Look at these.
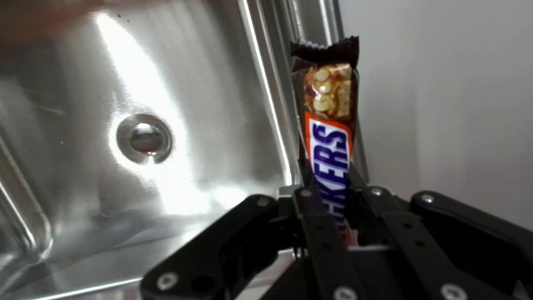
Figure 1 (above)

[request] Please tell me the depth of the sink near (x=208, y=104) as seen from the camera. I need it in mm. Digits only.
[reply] 360
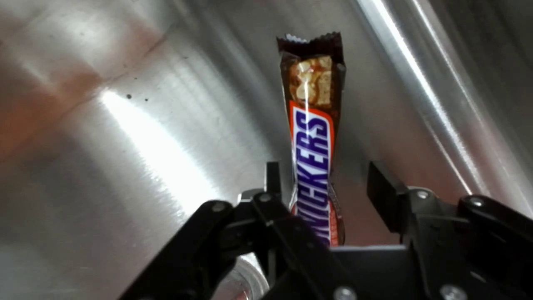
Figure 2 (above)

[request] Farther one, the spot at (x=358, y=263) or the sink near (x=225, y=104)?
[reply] sink near (x=225, y=104)
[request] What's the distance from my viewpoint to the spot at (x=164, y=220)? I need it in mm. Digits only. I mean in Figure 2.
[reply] 193
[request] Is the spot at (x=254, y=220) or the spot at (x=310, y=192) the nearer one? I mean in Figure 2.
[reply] spot at (x=254, y=220)
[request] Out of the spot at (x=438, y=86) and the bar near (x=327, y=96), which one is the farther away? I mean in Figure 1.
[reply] spot at (x=438, y=86)
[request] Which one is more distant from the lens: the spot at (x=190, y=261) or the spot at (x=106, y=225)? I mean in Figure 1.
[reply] spot at (x=106, y=225)
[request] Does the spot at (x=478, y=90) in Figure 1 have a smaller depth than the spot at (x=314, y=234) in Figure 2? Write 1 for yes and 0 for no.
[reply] 0
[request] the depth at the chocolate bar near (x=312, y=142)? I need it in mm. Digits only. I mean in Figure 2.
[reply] 149
